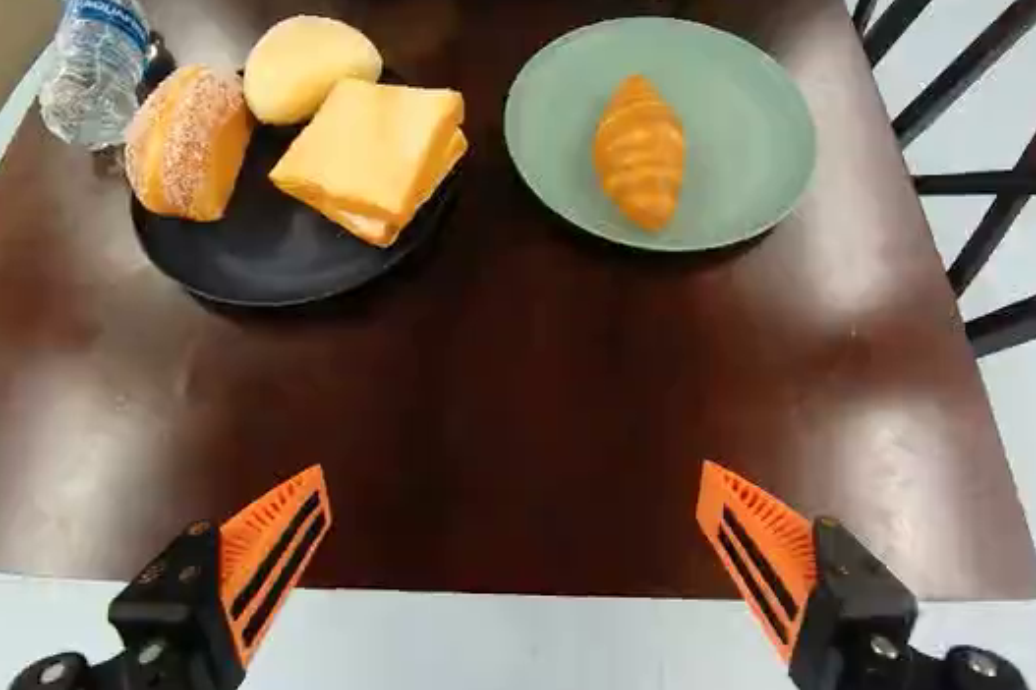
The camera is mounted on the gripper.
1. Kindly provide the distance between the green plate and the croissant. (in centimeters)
approx. 13.4cm
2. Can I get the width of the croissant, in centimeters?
approx. 6.5cm
